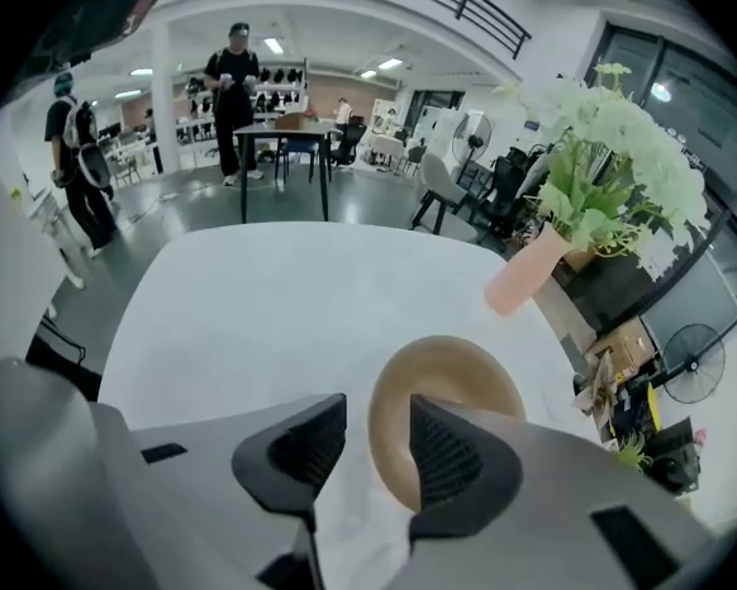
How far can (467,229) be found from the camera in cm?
138.6

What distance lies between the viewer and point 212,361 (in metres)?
0.18

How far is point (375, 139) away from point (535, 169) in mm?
4189

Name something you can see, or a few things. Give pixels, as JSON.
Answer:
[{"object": "bowl", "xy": [456, 367]}]

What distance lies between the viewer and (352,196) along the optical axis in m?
2.68

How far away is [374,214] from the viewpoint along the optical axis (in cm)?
244.6

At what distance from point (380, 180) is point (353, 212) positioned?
1672mm

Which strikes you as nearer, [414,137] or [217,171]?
[217,171]

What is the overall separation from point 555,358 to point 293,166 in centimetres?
388.4

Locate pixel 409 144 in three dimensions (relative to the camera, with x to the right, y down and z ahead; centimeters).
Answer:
(133.5, -511.4, 558.0)

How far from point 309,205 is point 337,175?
5.044ft

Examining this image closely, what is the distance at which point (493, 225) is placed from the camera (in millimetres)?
2722

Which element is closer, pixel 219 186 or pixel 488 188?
pixel 219 186

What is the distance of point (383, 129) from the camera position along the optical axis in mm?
5149

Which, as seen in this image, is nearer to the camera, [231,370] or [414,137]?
[231,370]

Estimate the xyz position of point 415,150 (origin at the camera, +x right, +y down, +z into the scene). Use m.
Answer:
(1.283, -4.089, 4.644)

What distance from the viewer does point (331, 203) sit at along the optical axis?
7.769 feet

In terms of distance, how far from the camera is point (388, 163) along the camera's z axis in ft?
17.64
